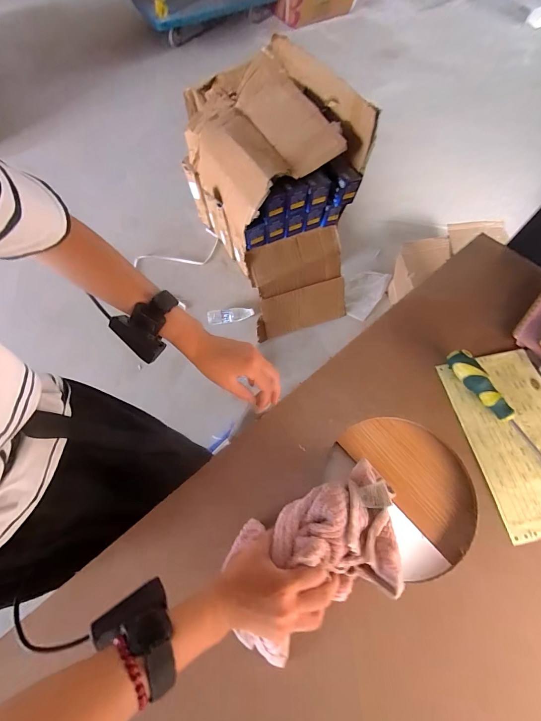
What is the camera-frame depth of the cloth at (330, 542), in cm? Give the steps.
Opposite edges: (234, 633), (395, 535)
Physical size across the line of sight ≈ 20.9 cm
Size in pixels = √((395 − 234)² + (633 − 535)²) = 188 px
Focal length ≈ 310 px
Depth = focal length × physical size ÷ size in pixels = 310 × 20.9 ÷ 188 = 34.5 cm
